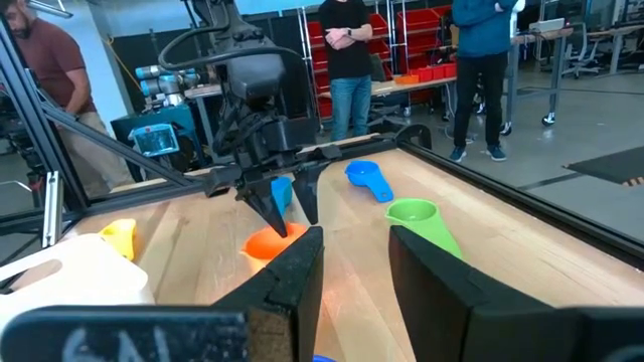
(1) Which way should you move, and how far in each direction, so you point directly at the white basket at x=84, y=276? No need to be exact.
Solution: 30 cm to the left, then 19 cm down
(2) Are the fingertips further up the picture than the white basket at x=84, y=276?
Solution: yes
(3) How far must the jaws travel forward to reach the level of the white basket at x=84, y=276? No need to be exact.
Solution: 23 cm
